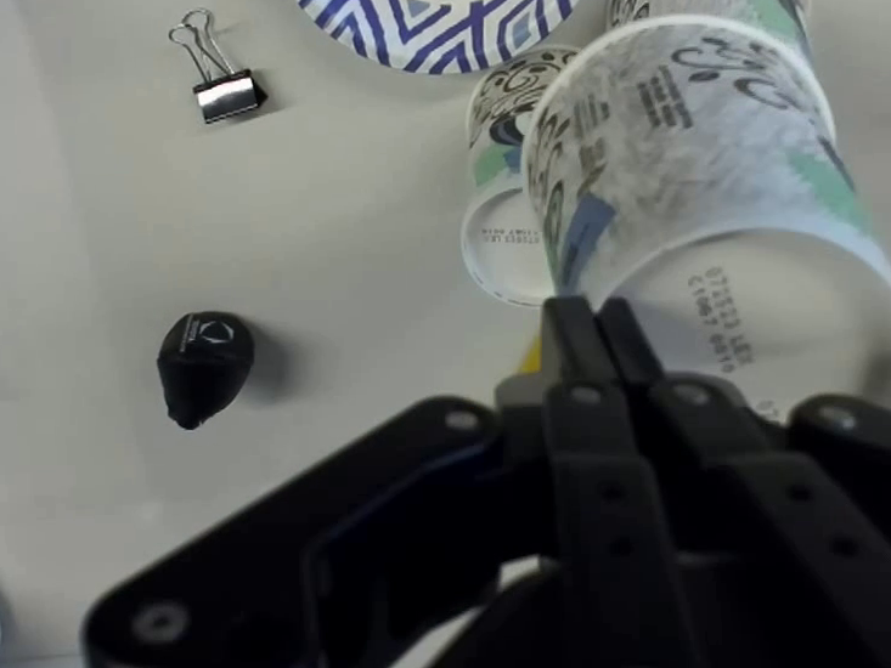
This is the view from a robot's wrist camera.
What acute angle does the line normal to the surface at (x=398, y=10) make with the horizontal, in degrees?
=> 27°.
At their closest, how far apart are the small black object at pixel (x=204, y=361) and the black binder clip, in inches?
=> 5.3 in.
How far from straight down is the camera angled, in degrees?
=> 40°.
